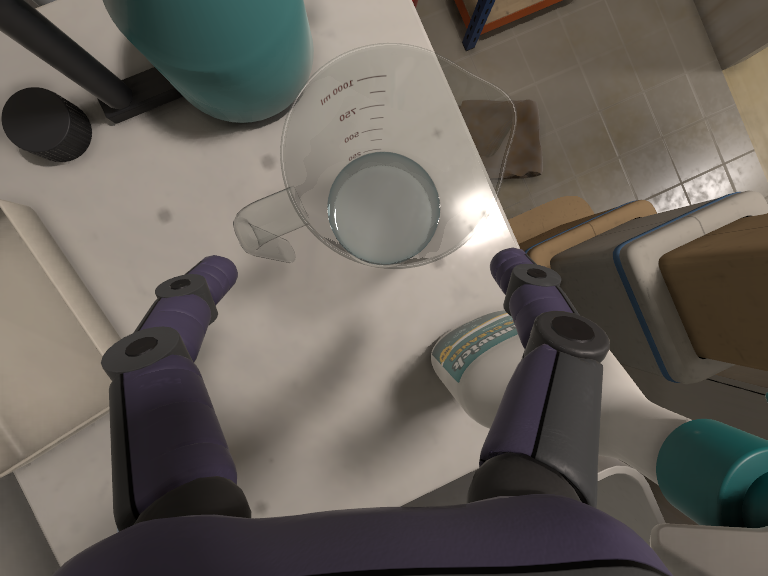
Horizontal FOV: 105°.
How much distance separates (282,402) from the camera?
0.982 feet

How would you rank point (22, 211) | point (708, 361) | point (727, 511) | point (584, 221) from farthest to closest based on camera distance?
point (584, 221) → point (708, 361) → point (22, 211) → point (727, 511)

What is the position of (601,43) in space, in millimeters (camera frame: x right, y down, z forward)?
(870, -978, 1191)

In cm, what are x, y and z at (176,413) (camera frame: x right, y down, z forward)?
(-4.4, 2.7, 6.3)

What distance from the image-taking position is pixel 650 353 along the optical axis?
52.3 cm

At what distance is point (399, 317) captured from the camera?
0.30 m

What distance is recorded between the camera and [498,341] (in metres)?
0.21

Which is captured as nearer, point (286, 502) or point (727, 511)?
point (727, 511)

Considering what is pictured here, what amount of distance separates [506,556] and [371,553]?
16 mm

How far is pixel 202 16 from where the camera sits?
0.20 meters

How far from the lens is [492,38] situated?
3.834 ft

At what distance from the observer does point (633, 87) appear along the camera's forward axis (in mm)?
1199

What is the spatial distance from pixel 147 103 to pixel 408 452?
1.394 ft

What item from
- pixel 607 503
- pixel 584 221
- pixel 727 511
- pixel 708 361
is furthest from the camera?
pixel 584 221

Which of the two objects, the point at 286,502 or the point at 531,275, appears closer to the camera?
the point at 531,275

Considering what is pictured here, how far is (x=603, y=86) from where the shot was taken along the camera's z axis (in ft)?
3.91

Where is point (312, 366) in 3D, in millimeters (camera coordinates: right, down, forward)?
(-72, 79, 301)

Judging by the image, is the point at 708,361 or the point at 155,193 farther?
the point at 708,361

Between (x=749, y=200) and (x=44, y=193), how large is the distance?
94.5 centimetres

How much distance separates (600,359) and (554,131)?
142.0 centimetres

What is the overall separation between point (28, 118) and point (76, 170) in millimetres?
48

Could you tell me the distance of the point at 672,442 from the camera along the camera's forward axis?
0.10 metres

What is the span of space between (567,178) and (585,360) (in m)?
1.38
